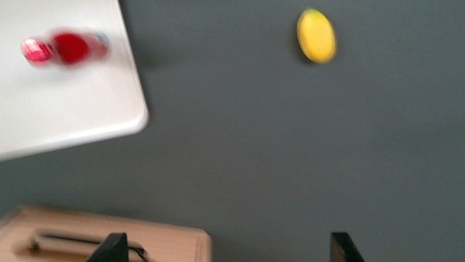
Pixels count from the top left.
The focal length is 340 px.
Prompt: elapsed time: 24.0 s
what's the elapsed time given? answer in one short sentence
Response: the elapsed time is 24.0 s.

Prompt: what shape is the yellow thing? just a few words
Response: oval, like an egg

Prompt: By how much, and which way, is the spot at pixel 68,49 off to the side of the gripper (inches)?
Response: 8.9 left

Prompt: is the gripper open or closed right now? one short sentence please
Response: the gripper is open, with a wide gap between its two fingers.

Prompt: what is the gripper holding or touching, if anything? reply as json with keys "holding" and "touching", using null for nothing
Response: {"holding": null, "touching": null}

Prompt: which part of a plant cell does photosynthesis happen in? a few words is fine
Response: in the chloroplasts

